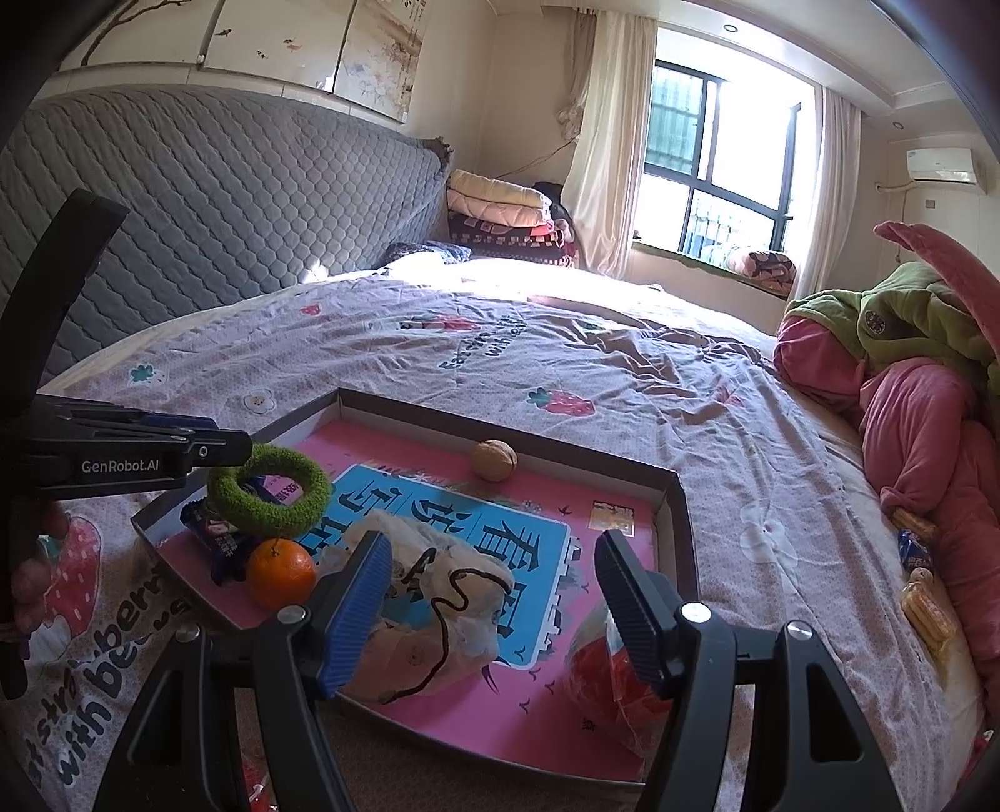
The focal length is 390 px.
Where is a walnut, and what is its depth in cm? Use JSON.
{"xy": [493, 461], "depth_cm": 27.7}
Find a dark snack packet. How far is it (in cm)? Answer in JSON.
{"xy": [212, 540], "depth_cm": 16.3}
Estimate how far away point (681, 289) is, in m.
2.411
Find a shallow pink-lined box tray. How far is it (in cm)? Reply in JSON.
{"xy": [677, 511], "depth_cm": 24.0}
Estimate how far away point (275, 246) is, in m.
0.765
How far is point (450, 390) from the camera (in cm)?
41.7
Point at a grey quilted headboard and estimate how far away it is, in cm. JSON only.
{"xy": [219, 207], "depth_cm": 56.2}
